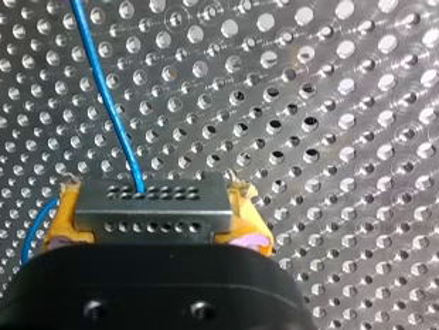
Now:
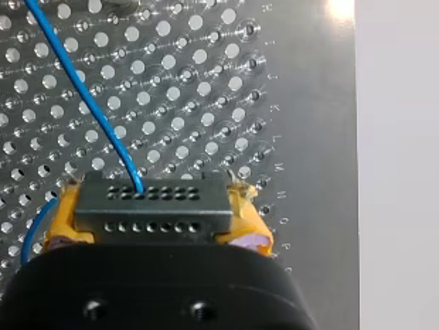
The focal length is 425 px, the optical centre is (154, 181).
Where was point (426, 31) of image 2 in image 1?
out of view
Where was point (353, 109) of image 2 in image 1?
out of view
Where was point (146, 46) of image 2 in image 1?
out of view
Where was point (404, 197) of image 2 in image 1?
out of view
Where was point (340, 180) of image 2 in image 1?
out of view
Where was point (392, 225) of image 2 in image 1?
out of view
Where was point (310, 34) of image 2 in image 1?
out of view
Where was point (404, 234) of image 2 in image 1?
out of view
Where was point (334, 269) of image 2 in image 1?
out of view
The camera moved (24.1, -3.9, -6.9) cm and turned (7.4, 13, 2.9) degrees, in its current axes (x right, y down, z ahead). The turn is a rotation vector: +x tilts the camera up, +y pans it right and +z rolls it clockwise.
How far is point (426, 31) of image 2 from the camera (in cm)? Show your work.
Same point in image 1: out of view, so can't triangulate
Depth ≈ 29.4 cm
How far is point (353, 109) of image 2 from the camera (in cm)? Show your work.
Same point in image 1: out of view, so can't triangulate
Depth ≈ 29.8 cm
